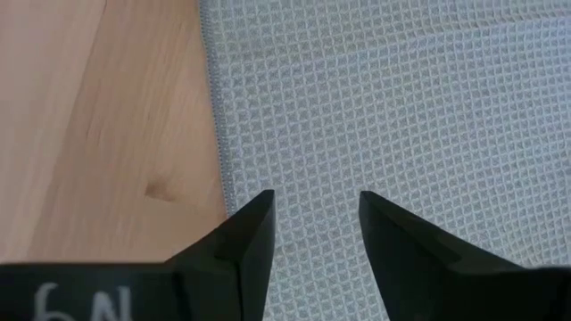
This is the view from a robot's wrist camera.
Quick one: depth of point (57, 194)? About 15.0 cm.
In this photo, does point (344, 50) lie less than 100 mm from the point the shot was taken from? no
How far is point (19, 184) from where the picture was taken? Its depth is about 14.7 cm.
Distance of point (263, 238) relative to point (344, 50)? Just about 13.8 cm.
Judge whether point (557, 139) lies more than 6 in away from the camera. yes
